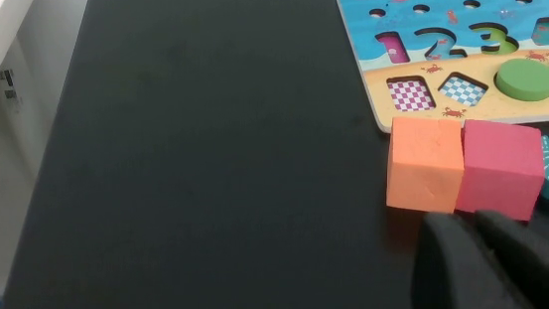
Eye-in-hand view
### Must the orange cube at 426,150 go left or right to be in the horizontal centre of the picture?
Left.

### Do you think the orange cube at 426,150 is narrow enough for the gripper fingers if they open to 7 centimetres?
Yes.

